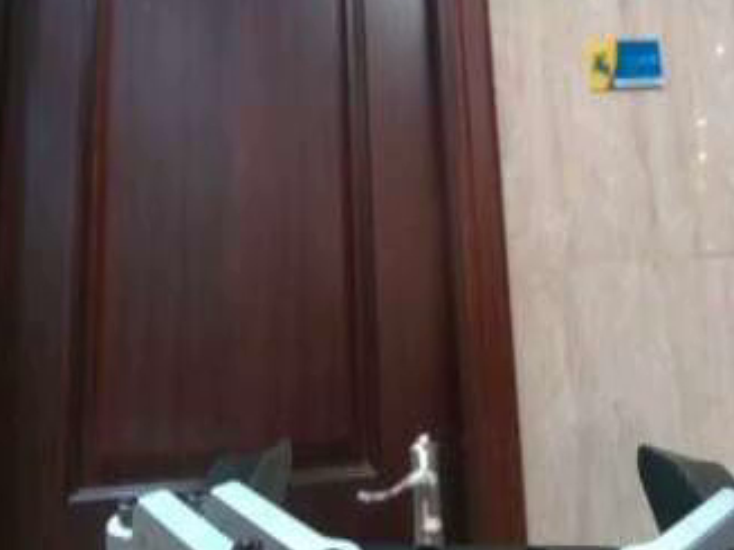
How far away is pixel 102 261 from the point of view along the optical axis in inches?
43.60

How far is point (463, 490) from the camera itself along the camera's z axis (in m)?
1.042

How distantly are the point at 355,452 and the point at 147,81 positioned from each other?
0.535 metres

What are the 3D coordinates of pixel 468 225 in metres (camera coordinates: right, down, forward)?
(0.143, -0.053, 1.017)

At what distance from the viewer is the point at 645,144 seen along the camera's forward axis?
1.044 m

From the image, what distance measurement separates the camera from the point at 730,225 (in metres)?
1.022

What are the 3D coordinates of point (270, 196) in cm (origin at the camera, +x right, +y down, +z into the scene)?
(-14.5, -9.1, 112.8)

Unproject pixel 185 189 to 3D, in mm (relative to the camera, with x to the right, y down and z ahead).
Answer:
(-273, -98, 1128)

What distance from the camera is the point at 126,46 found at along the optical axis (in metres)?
1.161

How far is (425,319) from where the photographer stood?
3.603 feet

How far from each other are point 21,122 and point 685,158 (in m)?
0.997

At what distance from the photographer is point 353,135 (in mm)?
1142

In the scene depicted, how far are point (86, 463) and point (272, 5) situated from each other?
0.583 metres

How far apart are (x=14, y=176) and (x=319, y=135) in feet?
1.483

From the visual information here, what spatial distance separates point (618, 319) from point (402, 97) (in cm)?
42.0

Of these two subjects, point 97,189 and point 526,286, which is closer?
point 526,286

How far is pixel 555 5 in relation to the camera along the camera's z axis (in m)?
1.081

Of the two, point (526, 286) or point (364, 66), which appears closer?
point (526, 286)

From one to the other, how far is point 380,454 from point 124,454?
0.358m

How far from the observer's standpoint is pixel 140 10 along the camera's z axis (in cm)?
117.2

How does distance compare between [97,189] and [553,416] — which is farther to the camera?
[97,189]
